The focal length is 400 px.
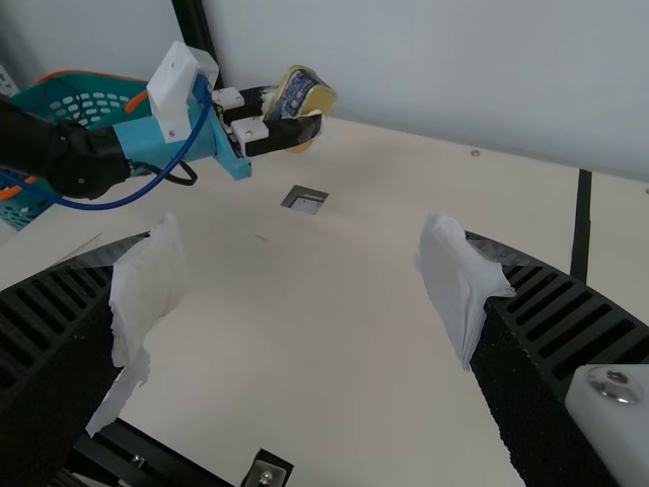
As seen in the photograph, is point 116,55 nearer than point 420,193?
No

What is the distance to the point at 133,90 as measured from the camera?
2.826 feet

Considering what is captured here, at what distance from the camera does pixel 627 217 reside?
0.558 meters

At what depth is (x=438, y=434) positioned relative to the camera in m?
0.400

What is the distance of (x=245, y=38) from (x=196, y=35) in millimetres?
98

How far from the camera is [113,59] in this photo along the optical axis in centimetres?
99.0

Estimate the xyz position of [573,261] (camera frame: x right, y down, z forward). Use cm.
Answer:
(32.6, 2.4, 51.8)

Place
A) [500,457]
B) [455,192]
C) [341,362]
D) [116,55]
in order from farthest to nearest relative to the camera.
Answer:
[116,55] > [455,192] > [341,362] > [500,457]

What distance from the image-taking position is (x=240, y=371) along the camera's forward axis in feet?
1.505

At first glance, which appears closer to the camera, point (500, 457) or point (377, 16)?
point (500, 457)

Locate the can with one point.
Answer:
[298, 95]

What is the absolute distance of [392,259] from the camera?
21.40 inches

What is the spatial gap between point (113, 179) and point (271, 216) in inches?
9.69

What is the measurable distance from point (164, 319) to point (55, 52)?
38.99 inches

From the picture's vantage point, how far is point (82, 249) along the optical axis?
601 mm

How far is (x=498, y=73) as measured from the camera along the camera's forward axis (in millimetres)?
627

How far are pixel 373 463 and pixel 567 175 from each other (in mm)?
520

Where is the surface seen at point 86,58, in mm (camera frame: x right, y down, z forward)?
(-626, -485, 1032)
